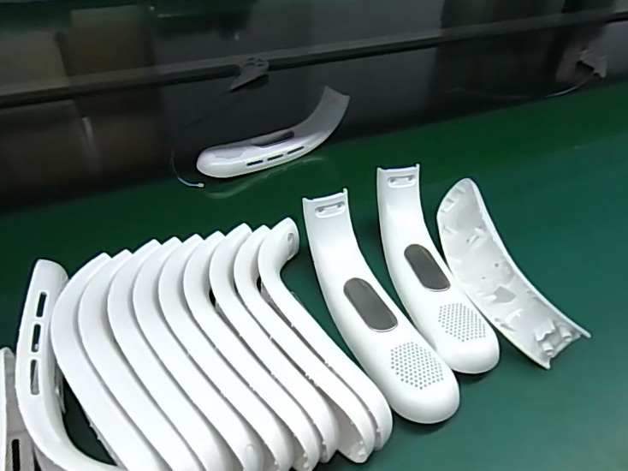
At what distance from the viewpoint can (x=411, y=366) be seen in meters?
0.337

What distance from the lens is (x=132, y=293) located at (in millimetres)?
350

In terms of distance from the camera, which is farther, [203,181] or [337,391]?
[203,181]

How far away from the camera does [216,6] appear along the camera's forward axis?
125.8 cm

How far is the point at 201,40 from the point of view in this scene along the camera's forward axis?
137.1 centimetres

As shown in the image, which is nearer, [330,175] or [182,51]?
[330,175]

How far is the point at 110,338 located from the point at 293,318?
0.388ft

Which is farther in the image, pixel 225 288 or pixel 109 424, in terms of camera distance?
pixel 225 288

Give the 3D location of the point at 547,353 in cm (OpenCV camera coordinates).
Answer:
(17.6, 8.9, 37.1)

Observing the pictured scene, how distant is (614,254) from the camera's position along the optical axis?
49.6 centimetres

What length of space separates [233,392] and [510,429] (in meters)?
0.189

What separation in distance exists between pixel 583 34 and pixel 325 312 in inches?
77.33

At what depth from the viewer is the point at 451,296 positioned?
1.289 ft

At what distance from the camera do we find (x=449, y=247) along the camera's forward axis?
0.459 meters

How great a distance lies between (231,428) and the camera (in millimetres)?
272

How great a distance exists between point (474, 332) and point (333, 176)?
0.340 m

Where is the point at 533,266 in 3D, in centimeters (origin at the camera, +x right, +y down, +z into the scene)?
(20.8, 3.0, 46.5)

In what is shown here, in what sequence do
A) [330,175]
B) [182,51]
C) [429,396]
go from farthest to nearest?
[182,51], [330,175], [429,396]

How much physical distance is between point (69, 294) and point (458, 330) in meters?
0.281

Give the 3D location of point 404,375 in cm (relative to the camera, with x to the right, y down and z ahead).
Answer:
(6.1, 9.5, 33.3)

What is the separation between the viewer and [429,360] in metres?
0.341

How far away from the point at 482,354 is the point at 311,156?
1.156ft

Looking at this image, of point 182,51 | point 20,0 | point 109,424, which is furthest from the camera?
point 182,51
